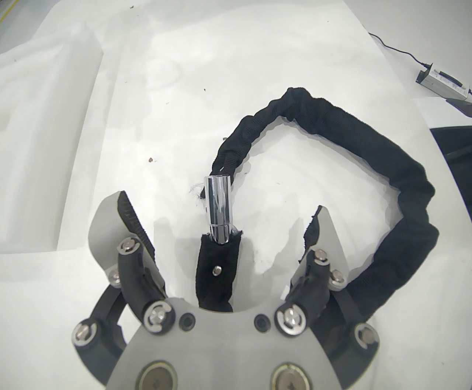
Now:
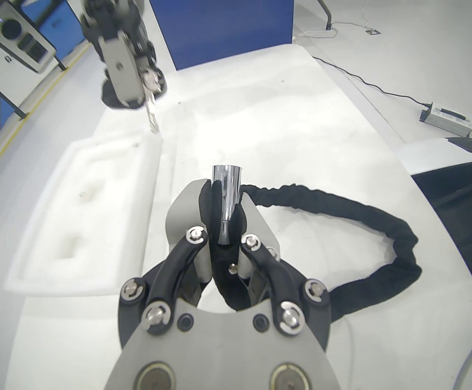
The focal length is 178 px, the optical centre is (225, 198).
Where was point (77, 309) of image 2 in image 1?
out of view
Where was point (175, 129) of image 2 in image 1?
[121, 38]
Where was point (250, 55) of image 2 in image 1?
out of view
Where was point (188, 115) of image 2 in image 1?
[141, 22]
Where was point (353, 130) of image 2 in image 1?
[358, 51]
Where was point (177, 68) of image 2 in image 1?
out of view
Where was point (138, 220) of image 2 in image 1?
[53, 155]
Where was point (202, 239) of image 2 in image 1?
moved
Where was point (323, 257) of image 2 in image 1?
[301, 208]
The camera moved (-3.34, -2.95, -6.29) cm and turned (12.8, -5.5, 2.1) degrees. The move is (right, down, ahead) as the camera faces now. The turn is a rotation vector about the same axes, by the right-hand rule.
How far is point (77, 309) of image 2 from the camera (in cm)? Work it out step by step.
Match in image 1: out of view, so can't triangulate
Estimated depth ~ 21.8 cm
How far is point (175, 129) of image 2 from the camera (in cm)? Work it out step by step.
Match in image 1: (121, 38)
Lens distortion: too large to triangulate
Estimated depth ~ 38.7 cm
